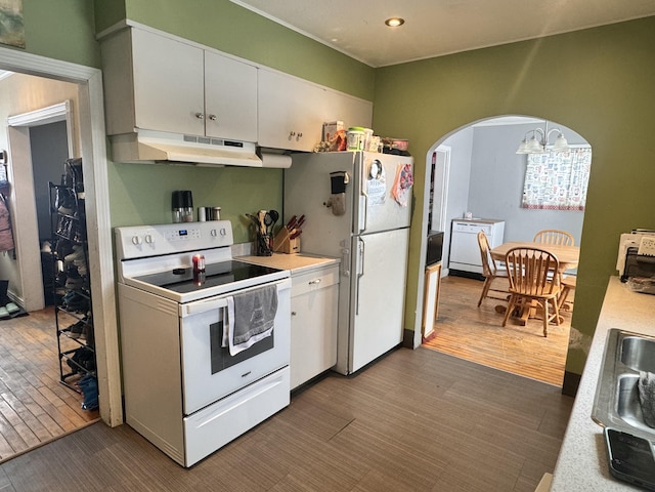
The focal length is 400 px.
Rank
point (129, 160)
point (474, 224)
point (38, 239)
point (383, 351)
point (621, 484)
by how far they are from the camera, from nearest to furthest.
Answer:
point (621, 484), point (129, 160), point (383, 351), point (38, 239), point (474, 224)

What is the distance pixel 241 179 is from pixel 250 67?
2.48 ft

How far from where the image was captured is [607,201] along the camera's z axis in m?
2.64

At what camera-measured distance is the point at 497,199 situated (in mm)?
6621

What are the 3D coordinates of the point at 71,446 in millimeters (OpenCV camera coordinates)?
(-1423, 1111, 2221)

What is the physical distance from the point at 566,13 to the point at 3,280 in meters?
5.75

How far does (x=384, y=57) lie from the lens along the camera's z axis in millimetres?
3357

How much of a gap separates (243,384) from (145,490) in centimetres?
65

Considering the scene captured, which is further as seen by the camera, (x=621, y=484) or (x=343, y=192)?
(x=343, y=192)

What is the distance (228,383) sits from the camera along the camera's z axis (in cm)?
218

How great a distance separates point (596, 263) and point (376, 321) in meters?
1.60

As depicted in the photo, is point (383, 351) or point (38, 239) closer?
point (383, 351)

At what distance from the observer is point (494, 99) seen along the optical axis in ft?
9.91

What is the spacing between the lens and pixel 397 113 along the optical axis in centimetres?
351

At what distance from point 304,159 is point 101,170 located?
4.55 feet

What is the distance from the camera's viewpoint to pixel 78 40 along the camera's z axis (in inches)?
80.6

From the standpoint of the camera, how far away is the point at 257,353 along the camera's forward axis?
2.31 metres

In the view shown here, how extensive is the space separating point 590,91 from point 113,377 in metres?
3.50

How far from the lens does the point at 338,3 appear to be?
93.9 inches

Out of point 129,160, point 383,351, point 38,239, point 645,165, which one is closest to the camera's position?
point 129,160

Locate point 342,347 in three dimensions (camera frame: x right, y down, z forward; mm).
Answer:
(113, 774, 3039)

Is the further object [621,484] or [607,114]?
[607,114]

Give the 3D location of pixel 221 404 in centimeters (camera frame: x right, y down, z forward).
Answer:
(-57, 86, 217)
